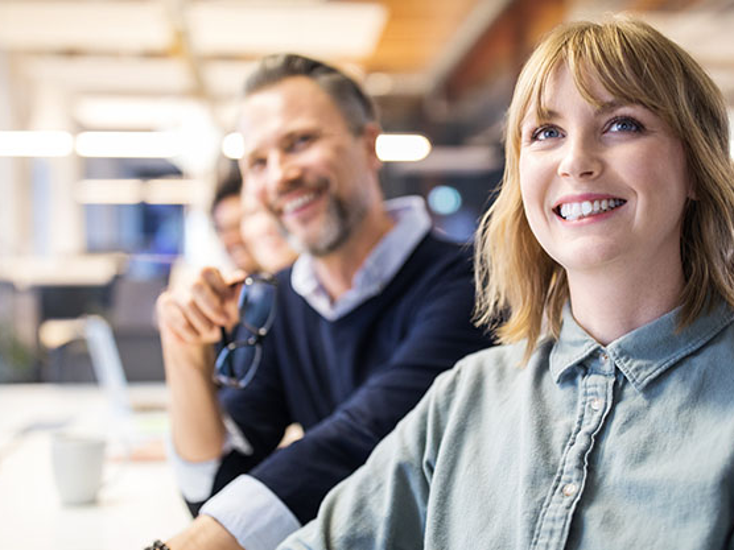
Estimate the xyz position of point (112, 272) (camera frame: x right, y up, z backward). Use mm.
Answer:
(-2494, 26, -9398)

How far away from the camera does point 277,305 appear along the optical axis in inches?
73.2

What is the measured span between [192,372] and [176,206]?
711 inches

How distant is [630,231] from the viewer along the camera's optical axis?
1.00m

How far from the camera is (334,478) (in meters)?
1.36

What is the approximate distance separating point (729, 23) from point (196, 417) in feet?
17.8

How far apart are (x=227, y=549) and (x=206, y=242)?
25.6 ft

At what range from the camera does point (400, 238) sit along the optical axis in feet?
5.65

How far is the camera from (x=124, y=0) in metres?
7.27

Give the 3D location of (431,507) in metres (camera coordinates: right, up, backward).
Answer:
(0.07, -0.27, -1.10)

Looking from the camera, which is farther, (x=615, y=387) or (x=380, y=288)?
(x=380, y=288)

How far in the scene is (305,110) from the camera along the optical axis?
1.73 meters

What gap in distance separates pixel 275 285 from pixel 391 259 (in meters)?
0.23

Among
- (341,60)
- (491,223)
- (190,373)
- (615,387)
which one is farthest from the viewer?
(341,60)

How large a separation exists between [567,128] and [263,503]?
26.2 inches

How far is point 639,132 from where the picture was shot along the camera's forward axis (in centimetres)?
102

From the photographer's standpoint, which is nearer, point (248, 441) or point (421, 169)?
point (248, 441)

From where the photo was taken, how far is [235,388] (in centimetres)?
177

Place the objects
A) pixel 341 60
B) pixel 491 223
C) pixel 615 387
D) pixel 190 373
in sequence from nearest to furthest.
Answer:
pixel 615 387 < pixel 491 223 < pixel 190 373 < pixel 341 60

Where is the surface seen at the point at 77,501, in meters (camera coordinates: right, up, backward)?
(-0.53, -0.41, -1.75)

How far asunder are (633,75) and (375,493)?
58 cm

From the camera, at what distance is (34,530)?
157 centimetres

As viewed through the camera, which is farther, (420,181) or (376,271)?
(420,181)
